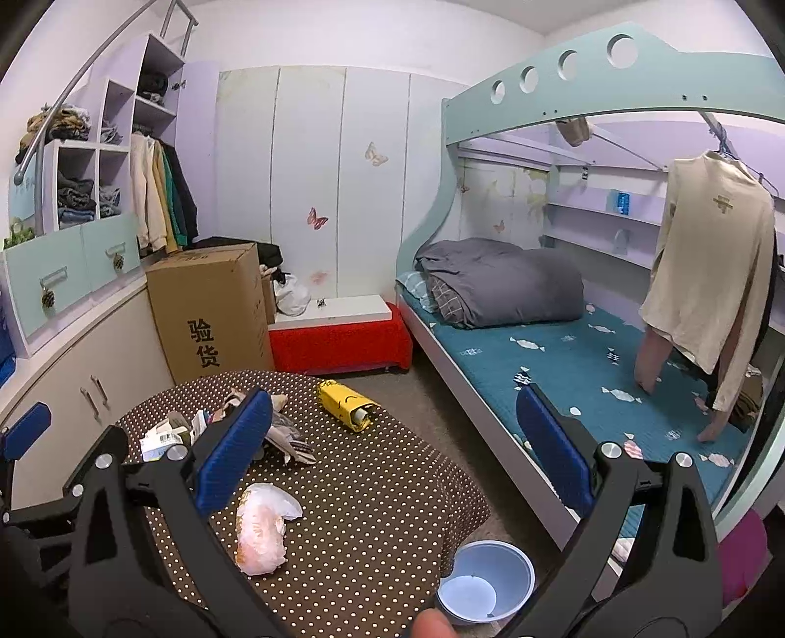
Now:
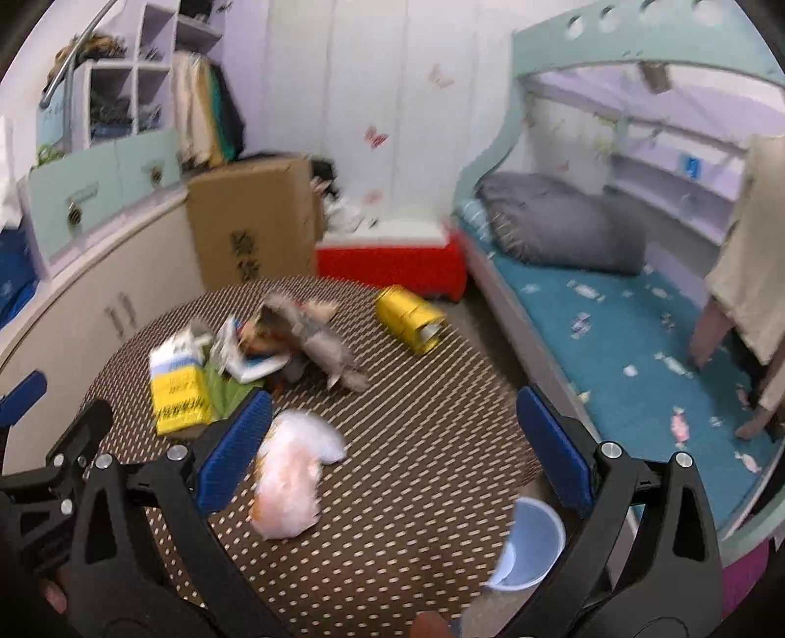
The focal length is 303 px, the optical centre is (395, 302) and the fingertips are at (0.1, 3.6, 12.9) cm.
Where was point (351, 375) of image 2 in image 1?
[302, 452]
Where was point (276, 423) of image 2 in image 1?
[247, 491]
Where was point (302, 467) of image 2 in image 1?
[270, 522]
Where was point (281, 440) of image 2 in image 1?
[252, 505]
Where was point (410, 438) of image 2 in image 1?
[353, 498]
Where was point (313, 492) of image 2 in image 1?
[281, 541]
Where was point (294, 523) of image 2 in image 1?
[269, 562]
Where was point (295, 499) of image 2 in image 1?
[267, 545]
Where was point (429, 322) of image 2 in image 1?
[360, 406]
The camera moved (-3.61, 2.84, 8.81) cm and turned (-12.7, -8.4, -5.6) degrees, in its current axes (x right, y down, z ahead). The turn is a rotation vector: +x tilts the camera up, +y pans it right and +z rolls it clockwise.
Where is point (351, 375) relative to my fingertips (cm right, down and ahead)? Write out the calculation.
Match in image 1: (302, 452)
Lens distortion: too large to triangulate
Depth by eye ≈ 30.5 cm
Right of the camera ≈ -4.5 cm
Down from the camera ≈ 7.6 cm
Offset = (right, down, depth) - fingertips = (-4.5, 7.6, 30.5) - (0.1, 3.6, 12.9) = (-4.6, 4.0, 17.6) cm
Between the fingers? no
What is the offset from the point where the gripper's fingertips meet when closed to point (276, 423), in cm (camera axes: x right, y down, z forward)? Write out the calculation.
Match in image 1: (247, 491)
Lens distortion: too large to triangulate
Depth by eye ≈ 23.7 cm
Right of the camera ≈ -10.5 cm
Down from the camera ≈ 10.7 cm
Offset = (right, down, depth) - fingertips = (-10.5, 10.7, 23.7) - (0.1, 3.6, 12.9) = (-10.6, 7.1, 10.8) cm
Between the fingers? no
